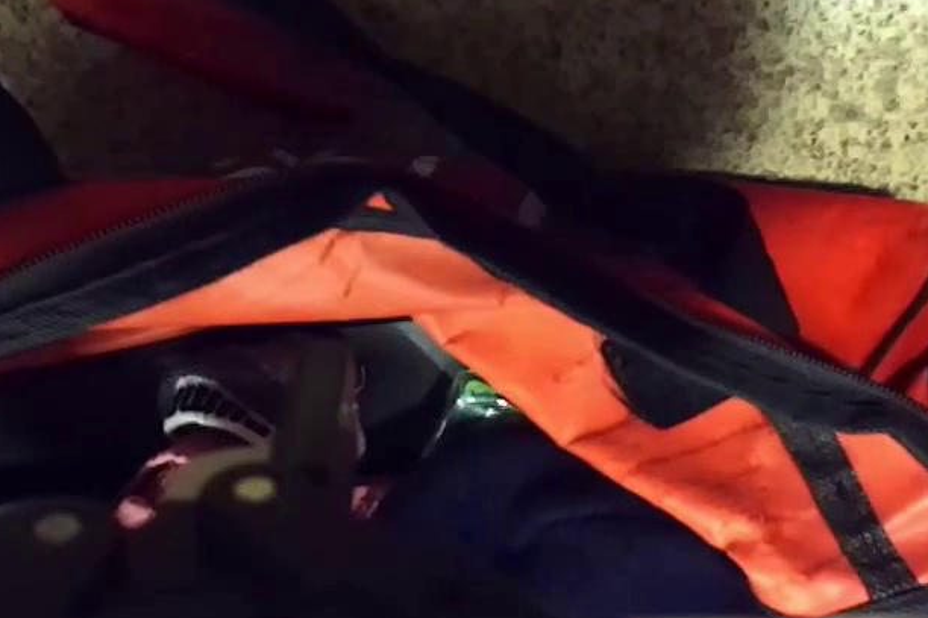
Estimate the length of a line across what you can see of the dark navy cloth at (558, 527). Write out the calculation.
True span: about 10.2 cm
Edges: (422, 462), (737, 614)
Span in pixels = sqrt((737 - 422)^2 + (614 - 462)^2) = 350 px
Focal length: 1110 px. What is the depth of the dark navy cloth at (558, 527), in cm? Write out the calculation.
Distance from the camera = focal length * true span / span in pixels = 1110 * 10.2 / 350 = 32.3 cm
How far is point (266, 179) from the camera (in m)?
0.261
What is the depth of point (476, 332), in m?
0.343
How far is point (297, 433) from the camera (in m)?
0.128
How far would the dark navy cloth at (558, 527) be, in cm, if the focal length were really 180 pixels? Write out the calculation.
Distance from the camera = focal length * true span / span in pixels = 180 * 10.2 / 350 = 5.2 cm
